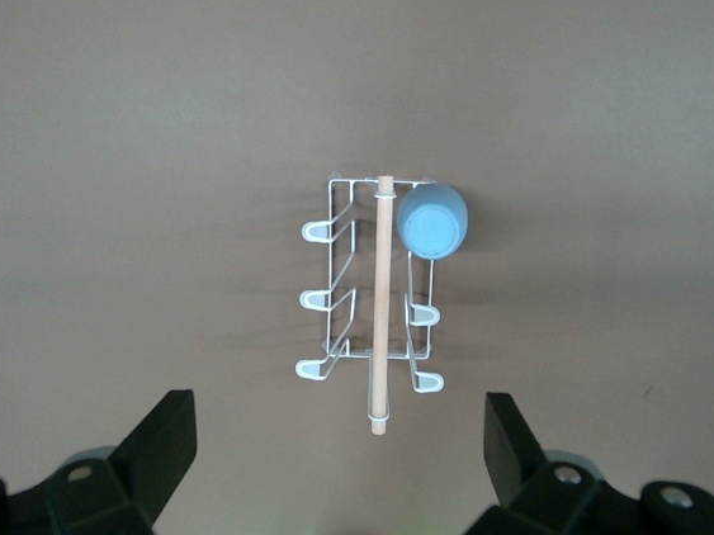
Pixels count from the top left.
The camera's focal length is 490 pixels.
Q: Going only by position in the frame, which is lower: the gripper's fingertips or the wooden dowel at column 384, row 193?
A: In the frame, the gripper's fingertips appear lower than the wooden dowel at column 384, row 193.
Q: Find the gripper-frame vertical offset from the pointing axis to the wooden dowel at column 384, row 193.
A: It's 76 mm up.
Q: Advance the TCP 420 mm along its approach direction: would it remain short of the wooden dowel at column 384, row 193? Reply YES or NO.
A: NO
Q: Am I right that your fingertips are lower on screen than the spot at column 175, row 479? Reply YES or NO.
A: NO.
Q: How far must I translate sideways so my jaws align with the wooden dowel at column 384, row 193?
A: Maybe 23 mm right.
